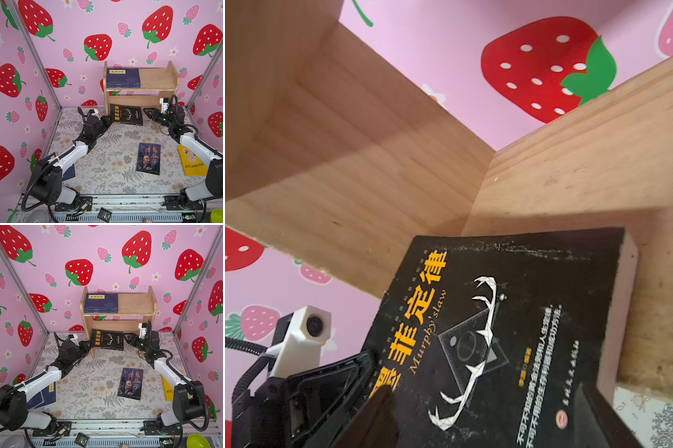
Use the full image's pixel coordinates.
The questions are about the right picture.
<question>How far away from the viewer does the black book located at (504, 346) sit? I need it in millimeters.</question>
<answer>Seen from the camera, the black book located at (504, 346) lies at a depth of 173 millimeters.</answer>
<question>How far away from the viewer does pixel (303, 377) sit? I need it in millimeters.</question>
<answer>Seen from the camera, pixel (303, 377) lies at a depth of 291 millimeters.</answer>
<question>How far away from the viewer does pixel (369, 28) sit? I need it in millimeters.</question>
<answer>Seen from the camera, pixel (369, 28) lies at a depth of 514 millimeters.</answer>
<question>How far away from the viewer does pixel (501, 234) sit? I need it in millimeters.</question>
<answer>Seen from the camera, pixel (501, 234) lies at a depth of 285 millimeters.</answer>
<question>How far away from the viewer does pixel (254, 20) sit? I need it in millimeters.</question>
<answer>Seen from the camera, pixel (254, 20) lies at a depth of 175 millimeters.</answer>
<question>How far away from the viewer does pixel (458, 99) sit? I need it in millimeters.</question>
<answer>Seen from the camera, pixel (458, 99) lies at a depth of 555 millimeters.</answer>
